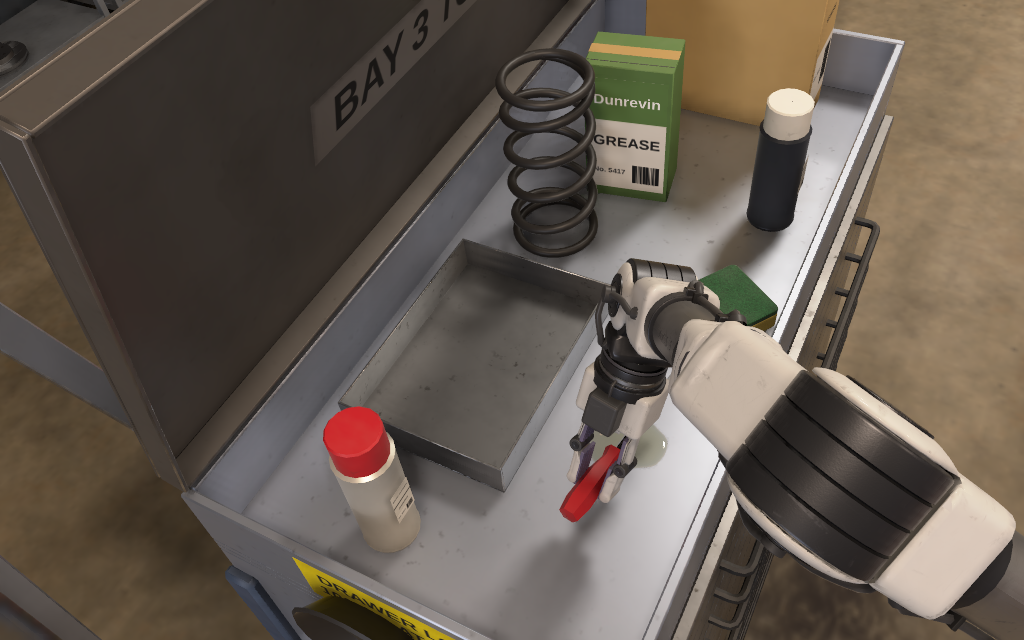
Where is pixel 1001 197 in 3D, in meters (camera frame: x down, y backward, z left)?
(-0.381, -2.719, -1.524)

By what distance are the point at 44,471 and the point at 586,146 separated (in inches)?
77.45

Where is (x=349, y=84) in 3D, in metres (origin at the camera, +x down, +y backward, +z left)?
(-0.234, -0.868, 0.162)

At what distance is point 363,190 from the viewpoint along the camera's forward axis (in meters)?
1.027

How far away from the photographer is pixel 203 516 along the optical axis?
0.929 metres

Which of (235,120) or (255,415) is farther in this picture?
(255,415)

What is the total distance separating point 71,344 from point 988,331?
2.665 m

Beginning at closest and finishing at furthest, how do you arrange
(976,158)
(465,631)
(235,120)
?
(235,120), (465,631), (976,158)

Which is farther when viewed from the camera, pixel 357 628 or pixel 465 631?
pixel 357 628

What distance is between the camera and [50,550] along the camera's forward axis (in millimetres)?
2211

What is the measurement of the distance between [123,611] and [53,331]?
3.393 ft

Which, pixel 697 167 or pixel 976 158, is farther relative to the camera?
pixel 976 158

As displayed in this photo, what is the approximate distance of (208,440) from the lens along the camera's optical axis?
0.922m

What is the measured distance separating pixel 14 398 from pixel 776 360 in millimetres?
2599

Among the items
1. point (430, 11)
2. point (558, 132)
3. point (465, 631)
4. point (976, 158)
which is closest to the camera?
point (465, 631)

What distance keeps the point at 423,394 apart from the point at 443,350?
0.072 metres

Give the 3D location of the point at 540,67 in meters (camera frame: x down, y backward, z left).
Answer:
(-0.392, -1.357, -0.044)

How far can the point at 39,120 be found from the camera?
49.2 centimetres

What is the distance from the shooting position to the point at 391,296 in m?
1.157

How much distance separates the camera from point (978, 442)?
7.135 feet

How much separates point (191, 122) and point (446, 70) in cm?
47.9

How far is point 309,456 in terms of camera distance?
3.430ft

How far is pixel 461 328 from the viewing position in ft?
3.776
